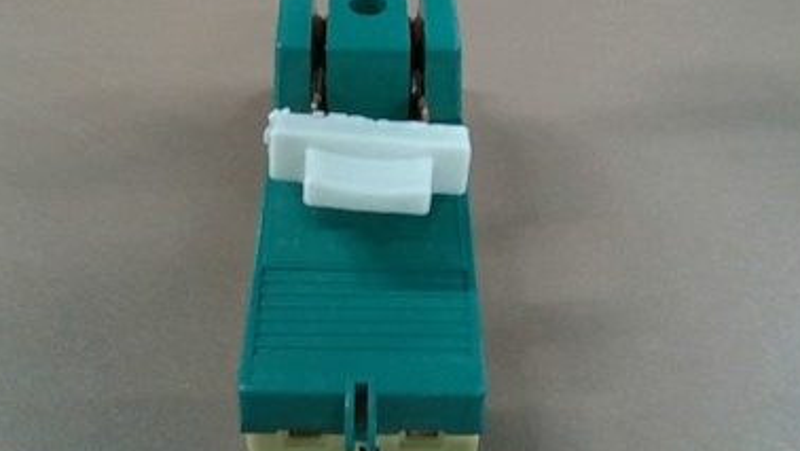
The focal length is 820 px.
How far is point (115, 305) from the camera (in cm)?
18.6
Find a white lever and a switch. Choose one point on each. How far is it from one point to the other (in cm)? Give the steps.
White lever: at (365, 153), depth ≈ 15.2 cm
Switch: at (360, 265), depth ≈ 15.8 cm
Offset in the image plane ≈ 2.1 cm
Depth offset = 15.8 − 15.2 = 0.6 cm
Straight-line distance = √(offset in the image plane² + depth offset²) = √(2.1² + 0.6²) = 2.2 cm
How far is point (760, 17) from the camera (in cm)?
27.5
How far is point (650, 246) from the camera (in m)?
0.20
